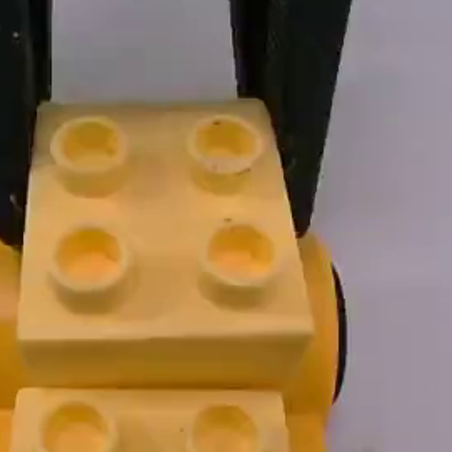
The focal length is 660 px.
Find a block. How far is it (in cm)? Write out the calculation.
Location: (162, 281)
Opposite edges: (25, 244), (296, 244)
Size in pixels = 296 − 25 = 271 px
Real size ≈ 3.3 cm
Distance = focal length × real size / size in pixels = 660 × 3.3 / 271 = 8.0 cm
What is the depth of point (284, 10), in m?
0.081
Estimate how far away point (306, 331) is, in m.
0.076
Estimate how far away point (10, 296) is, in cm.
9.6
